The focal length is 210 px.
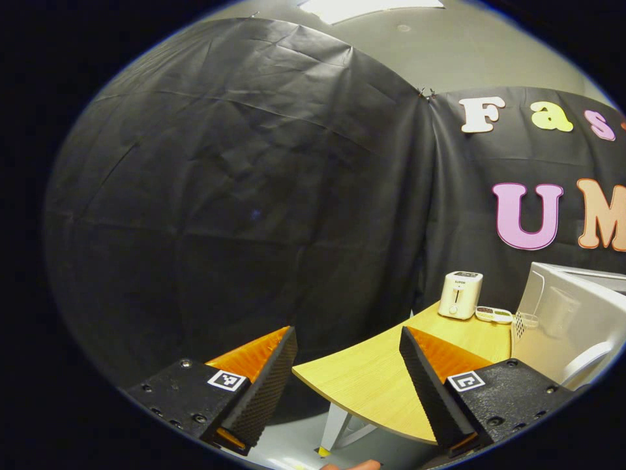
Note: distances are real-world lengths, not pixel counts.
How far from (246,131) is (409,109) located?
85.4cm

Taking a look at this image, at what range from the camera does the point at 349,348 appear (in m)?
0.357

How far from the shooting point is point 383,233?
2.147 feet

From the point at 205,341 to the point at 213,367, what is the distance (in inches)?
16.37

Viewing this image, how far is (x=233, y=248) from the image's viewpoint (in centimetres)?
41.6

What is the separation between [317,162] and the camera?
51.2 centimetres

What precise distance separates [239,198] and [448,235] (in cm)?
83.7

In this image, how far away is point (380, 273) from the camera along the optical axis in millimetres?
653

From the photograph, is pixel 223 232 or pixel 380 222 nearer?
pixel 223 232

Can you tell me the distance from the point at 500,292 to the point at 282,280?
823 millimetres

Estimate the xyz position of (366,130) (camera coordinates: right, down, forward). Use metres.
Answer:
(0.165, -0.406, 0.609)

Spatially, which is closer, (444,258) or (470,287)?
(470,287)

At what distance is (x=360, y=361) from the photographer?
1.015 ft

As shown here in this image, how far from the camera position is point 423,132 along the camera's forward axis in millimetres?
842

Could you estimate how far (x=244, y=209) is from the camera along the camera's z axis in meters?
0.425

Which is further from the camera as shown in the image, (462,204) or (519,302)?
(462,204)

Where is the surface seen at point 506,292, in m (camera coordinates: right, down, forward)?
(0.750, 0.259, 0.523)

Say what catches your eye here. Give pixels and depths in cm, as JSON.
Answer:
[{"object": "toaster", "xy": [460, 295], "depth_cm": 52.0}]
